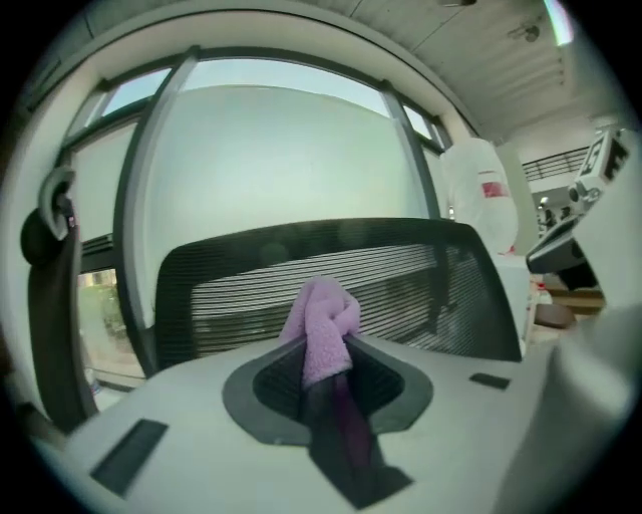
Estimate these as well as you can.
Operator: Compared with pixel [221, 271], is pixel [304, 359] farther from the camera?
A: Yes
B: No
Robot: B
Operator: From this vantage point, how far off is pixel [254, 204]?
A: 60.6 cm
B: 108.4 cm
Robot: A
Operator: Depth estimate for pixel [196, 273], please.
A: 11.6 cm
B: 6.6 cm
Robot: A
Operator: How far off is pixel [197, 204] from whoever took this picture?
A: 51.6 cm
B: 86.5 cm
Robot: A
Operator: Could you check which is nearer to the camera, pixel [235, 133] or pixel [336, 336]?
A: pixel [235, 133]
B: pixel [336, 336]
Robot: B
